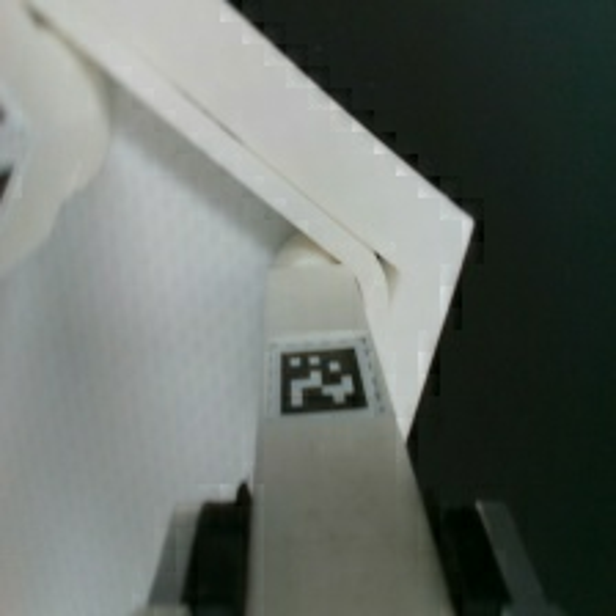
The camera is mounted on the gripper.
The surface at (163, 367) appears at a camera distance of 191 millimeters.
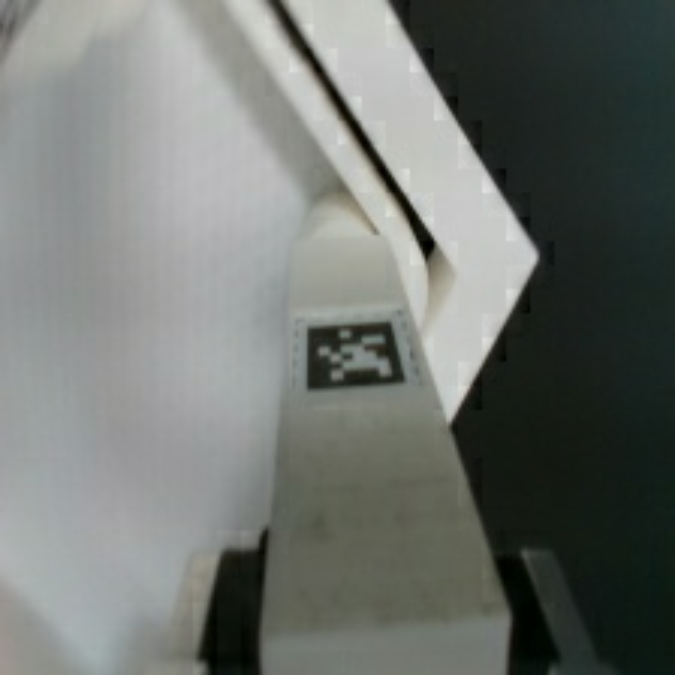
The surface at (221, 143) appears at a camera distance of 174 millimeters.
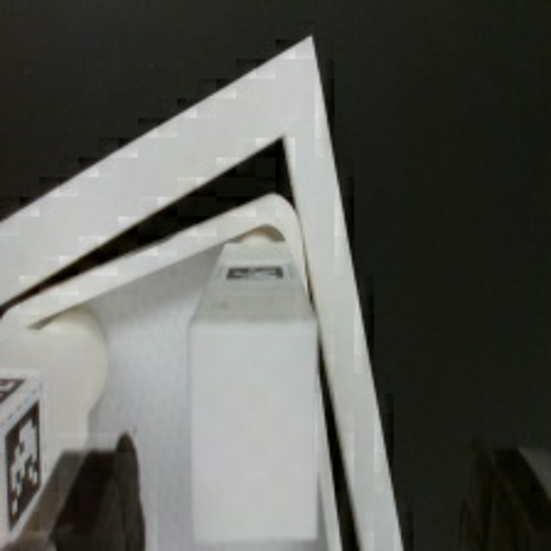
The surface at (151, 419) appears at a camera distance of 221 millimeters.
